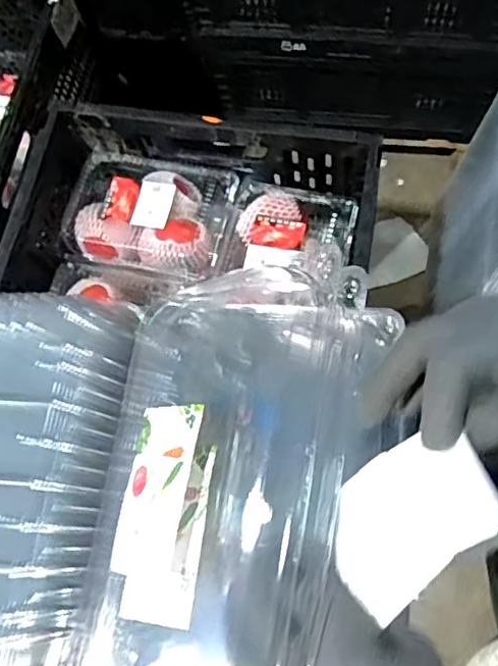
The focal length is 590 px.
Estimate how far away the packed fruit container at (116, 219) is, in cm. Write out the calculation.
Endpoints: (68, 202), (233, 227)
Real size ≈ 20.8 cm
Size in the image = √((233 - 68)² + (227 - 202)²) = 167 px
Distance from the camera = focal length · real size / size in the image = 590 · 20.8 / 167 = 73.5 cm
